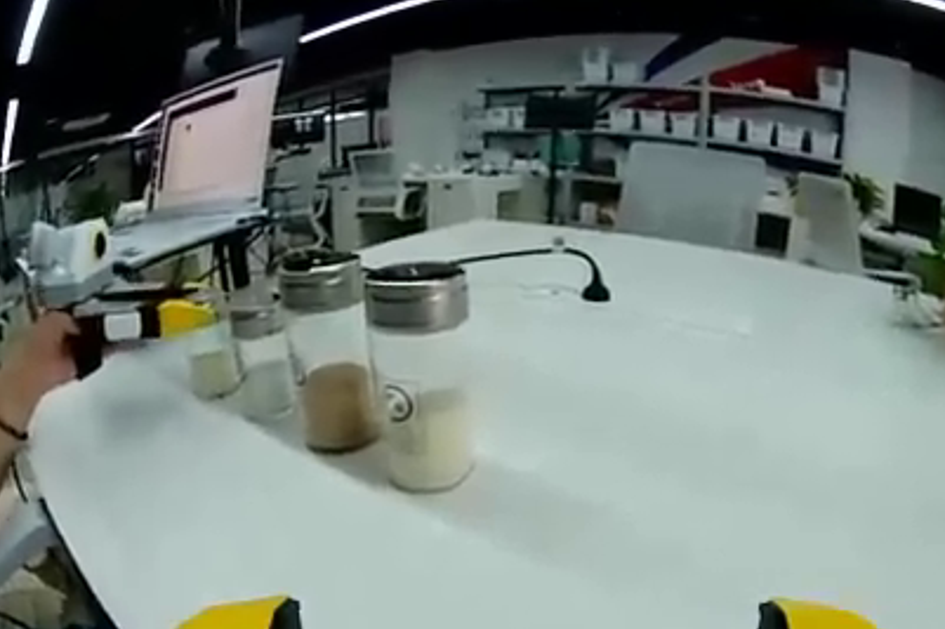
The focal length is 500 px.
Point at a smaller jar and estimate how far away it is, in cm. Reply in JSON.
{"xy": [413, 300], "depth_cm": 23.7}
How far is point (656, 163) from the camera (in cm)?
146.6
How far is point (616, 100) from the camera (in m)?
4.724
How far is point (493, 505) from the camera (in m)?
0.277
